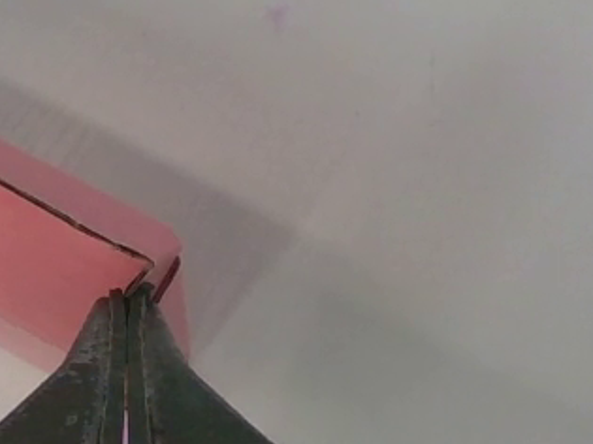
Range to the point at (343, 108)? Roughly 26.2 centimeters from the viewpoint.
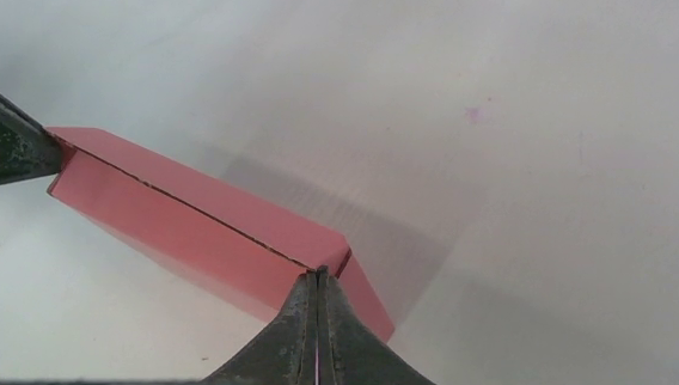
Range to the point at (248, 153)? Roughly 29.2 centimeters from the viewpoint.
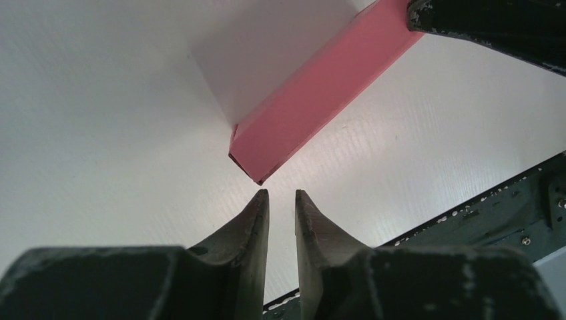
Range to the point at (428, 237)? Roughly 29.3 centimeters from the viewpoint.
